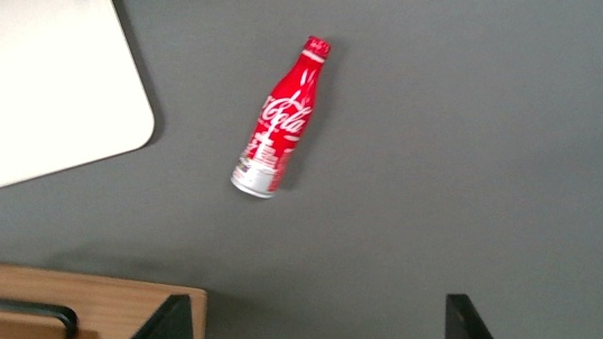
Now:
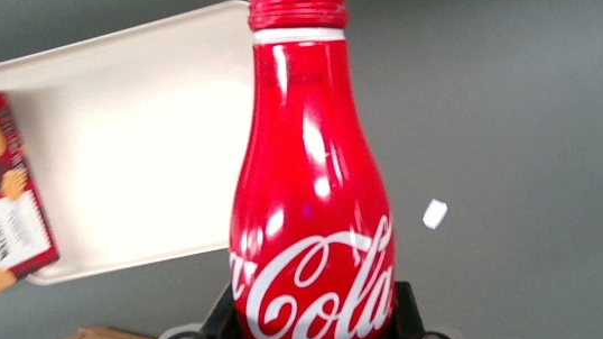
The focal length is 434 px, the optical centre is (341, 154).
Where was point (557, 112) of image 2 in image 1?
[373, 6]
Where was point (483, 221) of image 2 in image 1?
[315, 117]
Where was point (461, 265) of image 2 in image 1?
[299, 161]
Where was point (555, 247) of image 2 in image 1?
[384, 136]
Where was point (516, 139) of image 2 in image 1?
[337, 35]
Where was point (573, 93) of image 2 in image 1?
out of view
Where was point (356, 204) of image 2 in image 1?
moved
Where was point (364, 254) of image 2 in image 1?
moved
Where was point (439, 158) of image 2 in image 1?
[267, 59]
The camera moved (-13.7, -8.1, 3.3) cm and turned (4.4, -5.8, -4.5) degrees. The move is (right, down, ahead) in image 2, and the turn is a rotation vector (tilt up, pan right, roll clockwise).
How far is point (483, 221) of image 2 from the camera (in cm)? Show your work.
Match in image 1: (315, 117)
Lens distortion: small
Without the rotation = (315, 117) rotated by (-4.4, 5.8, 4.5) degrees = (361, 150)
Disparity in x = 361 − 483 = -122 px
Pixels from centre = 361 − 341 = 20 px
Depth = (focal length × move right − pixels from centre × move ahead) / disparity = (434 × (-13.7) − 20 × 3.3) / (-122) = (-5945.8 − 66) / (-122) = -6011.8 / (-122) = 49.3 cm
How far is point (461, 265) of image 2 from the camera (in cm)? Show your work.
Match in image 1: (299, 161)
Lens distortion: small
Without the rotation = (299, 161) rotated by (-4.4, 5.8, 4.5) degrees = (341, 193)
Disparity in x = 341 − 461 = -120 px
Pixels from centre = 341 − 341 = 0 px
Depth = (focal length × move right − pixels from centre × move ahead) / disparity = (434 × (-13.7) − 0 × 3.3) / (-120) = (-5945.8 − 0) / (-120) = -5945.8 / (-120) = 49.5 cm
